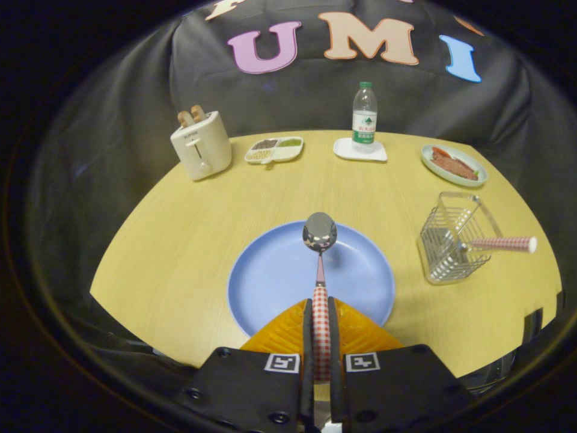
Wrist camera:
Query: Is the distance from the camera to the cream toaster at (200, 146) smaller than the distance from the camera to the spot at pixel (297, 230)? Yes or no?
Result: No.
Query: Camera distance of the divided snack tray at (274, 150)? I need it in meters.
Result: 0.538m.
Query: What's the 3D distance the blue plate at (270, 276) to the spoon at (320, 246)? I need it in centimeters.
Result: 10.5cm.
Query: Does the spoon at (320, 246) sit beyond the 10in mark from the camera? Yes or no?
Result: No.
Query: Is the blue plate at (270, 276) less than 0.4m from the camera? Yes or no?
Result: Yes.
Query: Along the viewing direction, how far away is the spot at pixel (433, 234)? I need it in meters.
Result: 0.211m.
